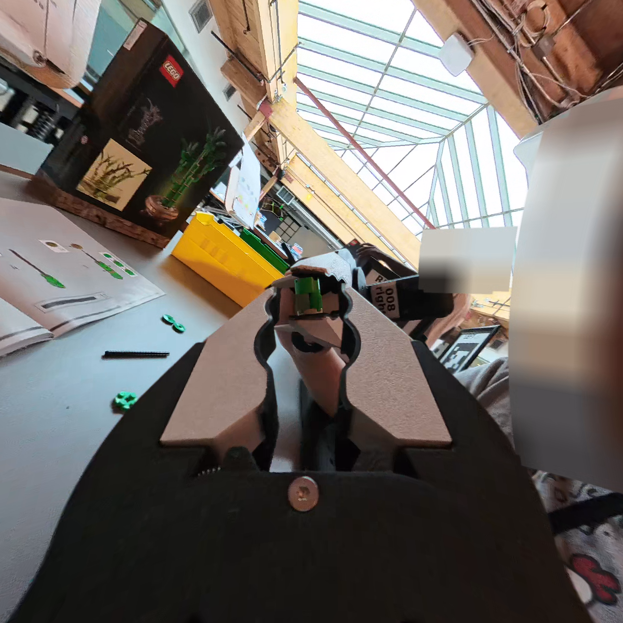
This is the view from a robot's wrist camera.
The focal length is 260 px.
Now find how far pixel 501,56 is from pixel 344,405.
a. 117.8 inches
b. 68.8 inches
a
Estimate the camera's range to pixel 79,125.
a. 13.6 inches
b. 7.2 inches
a
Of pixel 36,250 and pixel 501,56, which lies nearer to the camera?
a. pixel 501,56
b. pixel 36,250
b
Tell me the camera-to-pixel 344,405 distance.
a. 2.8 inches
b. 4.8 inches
a
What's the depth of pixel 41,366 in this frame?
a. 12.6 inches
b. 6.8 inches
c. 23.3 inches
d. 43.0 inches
b
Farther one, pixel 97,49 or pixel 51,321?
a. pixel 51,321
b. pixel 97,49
b
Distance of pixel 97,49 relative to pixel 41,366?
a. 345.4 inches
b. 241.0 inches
b
